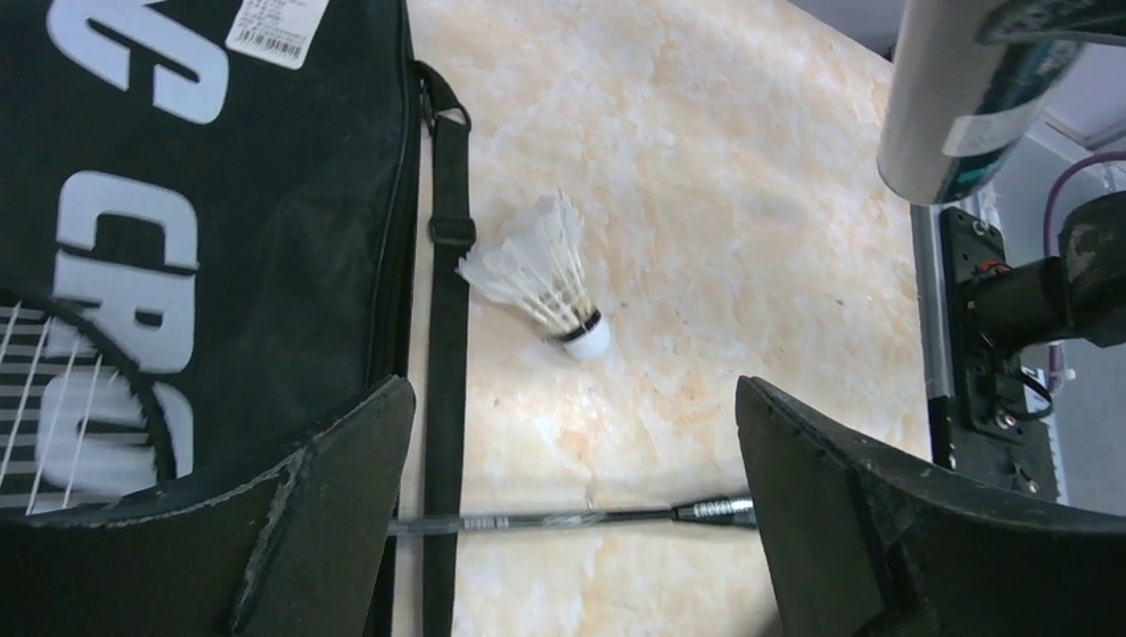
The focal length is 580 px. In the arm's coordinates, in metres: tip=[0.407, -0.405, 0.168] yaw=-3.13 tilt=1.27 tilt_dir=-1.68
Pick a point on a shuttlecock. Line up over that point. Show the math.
Shuttlecock: pixel (526, 271)
Spot straight below the gripper: (465, 462)
Gap right in the picture ≈ 0.015 m
Gap up in the picture ≈ 0.083 m
Picture right, in the arm's axes = (cos(yaw), sin(yaw)) = (cos(-3.13), sin(-3.13)) = (-1.000, -0.012)
Picture up, in the arm's axes = (-sin(yaw), cos(yaw)) = (0.012, -1.000)
Move = gap right × picture right + gap up × picture up = 0.015 × (-1.000, -0.012) + 0.083 × (0.012, -1.000) = (-0.014, -0.083) m
Target = tip + move = (0.407, -0.405) + (-0.014, -0.083) = (0.393, -0.488) m
Length of the move = √((-0.014)² + (-0.083)²) = 0.084 m
Lined up before the move (within 0.02 m)? 0.084 ≥ 0.02, so no
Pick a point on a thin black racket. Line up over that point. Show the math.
Thin black racket: pixel (721, 511)
Spot straight below the gripper: (465, 462)
Gap right in the picture ≈ 0.129 m
Gap up in the picture ≈ -0.021 m
Picture right, in the arm's axes = (cos(yaw), sin(yaw)) = (cos(-3.13), sin(-3.13)) = (-1.000, -0.012)
Picture up, in the arm's axes = (-sin(yaw), cos(yaw)) = (0.012, -1.000)
Move = gap right × picture right + gap up × picture up = 0.129 × (-1.000, -0.012) + (-0.021) × (0.012, -1.000) = (-0.129, 0.019) m
Target = tip + move = (0.407, -0.405) + (-0.129, 0.019) = (0.278, -0.386) m
Length of the move = √((-0.129)² + 0.019²) = 0.130 m
Lined up before the move (within 0.02 m)? 0.130 ≥ 0.02, so no
